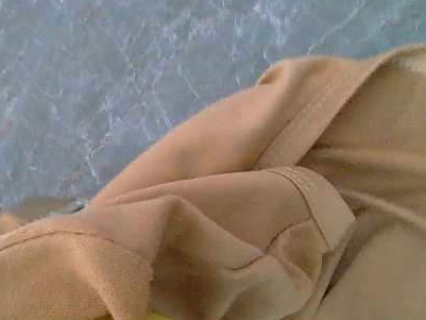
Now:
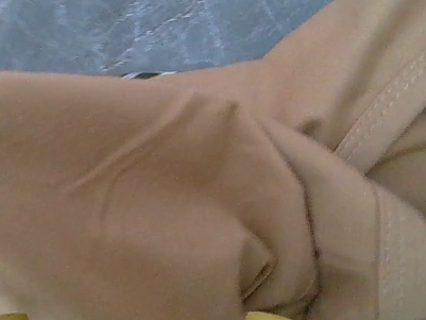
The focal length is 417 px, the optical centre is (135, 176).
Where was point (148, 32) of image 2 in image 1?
[118, 119]
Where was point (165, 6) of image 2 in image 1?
[126, 99]
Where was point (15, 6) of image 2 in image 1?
[19, 110]
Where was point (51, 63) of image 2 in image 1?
[53, 151]
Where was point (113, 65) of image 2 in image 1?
[97, 147]
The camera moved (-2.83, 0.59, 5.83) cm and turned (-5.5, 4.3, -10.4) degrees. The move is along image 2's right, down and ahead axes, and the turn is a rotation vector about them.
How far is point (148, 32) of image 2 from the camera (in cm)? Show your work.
In image 1: (118, 119)
Lens distortion: small
Corrected for the turn = (118, 119) rotated by (5.5, -4.3, 10.4) degrees = (101, 72)
Shift in x = 101 − 148 = -47 px
Pixels from centre = 101 − 135 = -34 px
Depth = (focal length × move right − pixels from centre × move ahead) / shift = (417 × (-2.83) − (-34) × 5.83) / (-47) = (-1180.11 − (-198.22)) / (-47) = -981.89 / (-47) = 20.9 cm
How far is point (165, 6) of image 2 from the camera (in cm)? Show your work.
In image 1: (126, 99)
Lens distortion: small
Corrected for the turn = (126, 99) rotated by (5.5, -4.3, 10.4) degrees = (112, 53)
Shift in x = 112 − 165 = -53 px
Pixels from centre = 112 − 135 = -23 px
Depth = (focal length × move right − pixels from centre × move ahead) / shift = (417 × (-2.83) − (-23) × 5.83) / (-53) = (-1180.11 − (-134.09)) / (-53) = -1046.02 / (-53) = 19.7 cm
